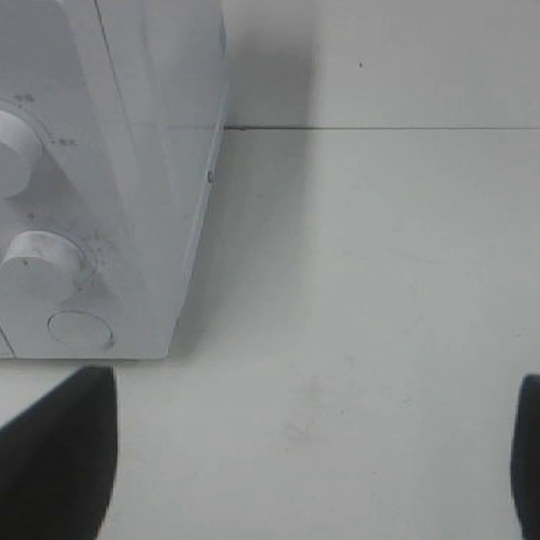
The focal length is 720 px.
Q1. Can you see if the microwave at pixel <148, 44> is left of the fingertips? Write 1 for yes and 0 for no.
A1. 1

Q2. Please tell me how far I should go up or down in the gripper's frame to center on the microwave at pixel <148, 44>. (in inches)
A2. Up: 1.1 inches

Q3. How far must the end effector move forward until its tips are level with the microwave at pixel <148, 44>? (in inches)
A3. About 11.7 inches

